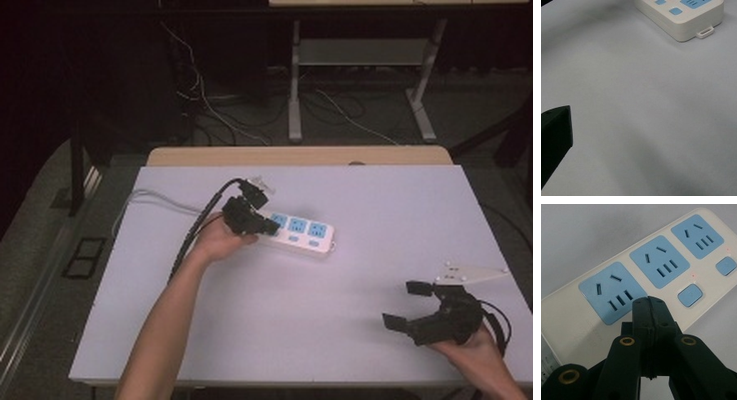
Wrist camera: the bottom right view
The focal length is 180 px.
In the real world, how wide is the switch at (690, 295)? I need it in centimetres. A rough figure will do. About 1 centimetre across.
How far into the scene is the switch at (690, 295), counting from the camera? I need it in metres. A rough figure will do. I'd say 0.12 metres.
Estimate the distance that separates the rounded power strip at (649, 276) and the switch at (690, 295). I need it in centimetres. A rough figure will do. My estimate is 3 centimetres.
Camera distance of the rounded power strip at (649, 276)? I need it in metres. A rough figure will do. Depth: 0.13 metres.
